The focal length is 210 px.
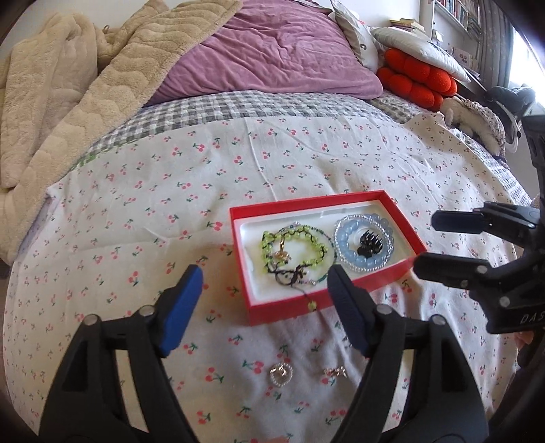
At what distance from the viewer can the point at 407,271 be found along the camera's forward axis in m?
0.20

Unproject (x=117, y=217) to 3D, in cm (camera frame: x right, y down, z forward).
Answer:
(-18.5, 0.4, 21.9)

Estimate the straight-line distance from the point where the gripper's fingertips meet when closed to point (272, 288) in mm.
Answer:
31

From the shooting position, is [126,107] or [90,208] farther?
[126,107]

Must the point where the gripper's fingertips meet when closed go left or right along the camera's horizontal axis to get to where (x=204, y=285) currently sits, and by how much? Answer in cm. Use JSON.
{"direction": "left", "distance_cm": 5.4}

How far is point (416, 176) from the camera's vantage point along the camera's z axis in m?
0.31

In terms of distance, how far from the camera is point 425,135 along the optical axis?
0.40 m

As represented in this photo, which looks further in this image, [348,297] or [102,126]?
[102,126]

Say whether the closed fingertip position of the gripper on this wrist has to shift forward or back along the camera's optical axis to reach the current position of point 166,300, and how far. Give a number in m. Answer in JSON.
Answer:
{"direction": "back", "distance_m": 0.054}

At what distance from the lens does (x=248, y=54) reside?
18.22 inches

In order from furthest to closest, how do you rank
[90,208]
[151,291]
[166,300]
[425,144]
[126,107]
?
[425,144] > [126,107] > [90,208] > [151,291] > [166,300]

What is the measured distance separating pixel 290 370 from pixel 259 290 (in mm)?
79

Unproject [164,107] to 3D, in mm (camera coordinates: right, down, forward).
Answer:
(-220, -239, 388)

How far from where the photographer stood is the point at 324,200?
8.04 inches

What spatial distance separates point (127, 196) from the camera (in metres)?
0.25

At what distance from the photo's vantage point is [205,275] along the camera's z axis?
0.19 m

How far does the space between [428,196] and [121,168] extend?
516 mm

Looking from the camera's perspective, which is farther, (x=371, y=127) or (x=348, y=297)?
(x=371, y=127)

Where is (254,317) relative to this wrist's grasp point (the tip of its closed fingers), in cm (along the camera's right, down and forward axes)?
(-0.6, 4.1, 1.3)

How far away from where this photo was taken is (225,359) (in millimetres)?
142

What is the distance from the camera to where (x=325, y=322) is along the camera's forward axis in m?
0.17

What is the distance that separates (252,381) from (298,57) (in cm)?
72.2

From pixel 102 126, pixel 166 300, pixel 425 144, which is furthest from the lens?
pixel 425 144

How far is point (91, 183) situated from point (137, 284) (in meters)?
0.22

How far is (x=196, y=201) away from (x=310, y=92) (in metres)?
0.50

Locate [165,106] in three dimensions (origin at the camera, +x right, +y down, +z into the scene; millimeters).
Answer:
(-223, -246, 396)

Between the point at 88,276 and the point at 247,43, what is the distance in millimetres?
655
